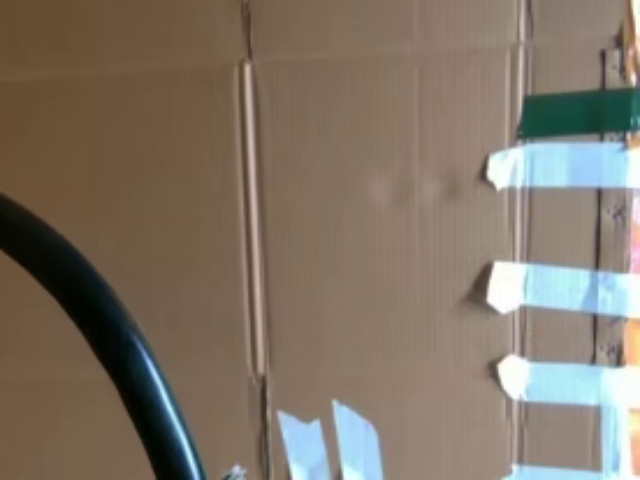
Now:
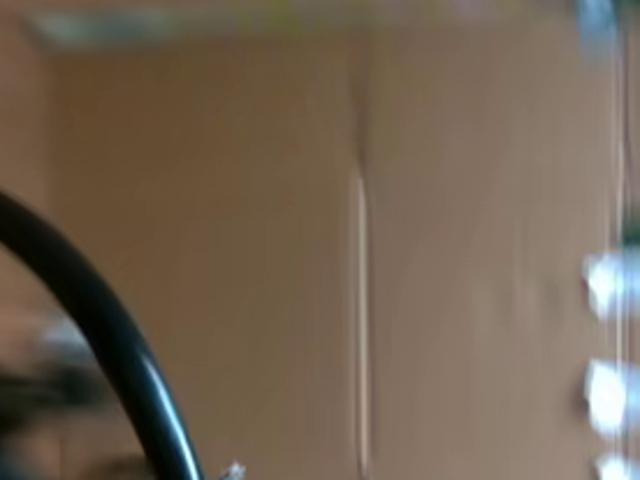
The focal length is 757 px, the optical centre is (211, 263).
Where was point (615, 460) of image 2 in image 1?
[512, 356]
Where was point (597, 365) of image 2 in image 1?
[497, 265]
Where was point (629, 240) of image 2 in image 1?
[530, 130]
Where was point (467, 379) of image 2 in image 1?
[365, 282]
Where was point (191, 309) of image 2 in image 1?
[72, 218]
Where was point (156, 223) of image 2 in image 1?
[28, 124]
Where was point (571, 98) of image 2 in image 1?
out of view
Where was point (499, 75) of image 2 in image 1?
out of view
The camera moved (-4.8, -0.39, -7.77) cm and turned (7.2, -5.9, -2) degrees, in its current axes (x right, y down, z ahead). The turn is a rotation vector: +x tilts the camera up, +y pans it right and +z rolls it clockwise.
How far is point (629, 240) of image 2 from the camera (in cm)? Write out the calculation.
Same point in image 1: (530, 130)
Lens distortion: small
Corrected for the turn = (530, 130) rotated by (-7.2, 5.9, 2) degrees = (624, 235)
Parallax in x = 624 - 629 = -5 px, too small to triangulate
Estimated depth ~ 86.4 cm
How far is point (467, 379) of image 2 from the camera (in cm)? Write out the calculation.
Same point in image 1: (365, 282)
Lens distortion: small
Corrected for the turn = (365, 282) rotated by (-7.2, 5.9, 2) degrees = (448, 387)
Parallax in x = 448 - 467 = -19 px
Pixels from centre = 448 - 211 = 237 px
Depth = (focal length * move right - pixels from centre * move ahead) / parallax = (757 * (-4.8) - 237 * (-7.77)) / (-19) = (-3633.6 - (-1841.49)) / (-19) = -1792.11 / (-19) = 94.3 cm
